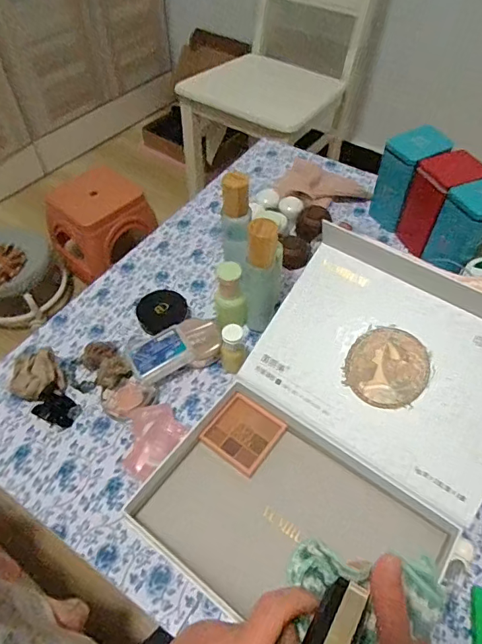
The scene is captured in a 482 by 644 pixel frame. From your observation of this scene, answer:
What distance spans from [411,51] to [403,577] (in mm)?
1766

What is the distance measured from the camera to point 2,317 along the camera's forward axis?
1306 mm

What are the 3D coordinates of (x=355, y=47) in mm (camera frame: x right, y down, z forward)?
(358, -858, 1420)

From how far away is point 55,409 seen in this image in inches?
21.83

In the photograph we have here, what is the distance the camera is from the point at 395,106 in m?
1.684

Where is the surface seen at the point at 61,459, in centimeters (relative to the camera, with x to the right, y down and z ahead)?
(-21.0, 16.1, 53.2)

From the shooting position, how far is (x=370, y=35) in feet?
4.834

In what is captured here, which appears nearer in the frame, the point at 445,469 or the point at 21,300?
the point at 445,469

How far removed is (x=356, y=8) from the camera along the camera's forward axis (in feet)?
4.452

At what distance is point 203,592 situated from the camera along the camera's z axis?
45.1 centimetres

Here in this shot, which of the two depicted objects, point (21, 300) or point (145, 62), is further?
point (145, 62)

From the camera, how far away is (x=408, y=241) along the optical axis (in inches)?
29.31

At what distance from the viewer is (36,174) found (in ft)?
5.750

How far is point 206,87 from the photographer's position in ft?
4.713

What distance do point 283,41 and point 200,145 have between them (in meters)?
0.426

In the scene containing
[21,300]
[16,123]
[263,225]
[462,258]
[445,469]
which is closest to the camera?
[445,469]

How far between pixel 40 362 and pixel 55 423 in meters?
0.078

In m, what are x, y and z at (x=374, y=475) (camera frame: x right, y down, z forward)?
(0.143, 0.164, 0.487)

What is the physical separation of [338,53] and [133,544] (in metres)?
1.513

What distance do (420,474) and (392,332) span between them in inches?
6.03

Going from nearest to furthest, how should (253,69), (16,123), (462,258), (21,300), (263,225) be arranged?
(263,225)
(462,258)
(21,300)
(253,69)
(16,123)

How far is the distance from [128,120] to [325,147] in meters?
0.912
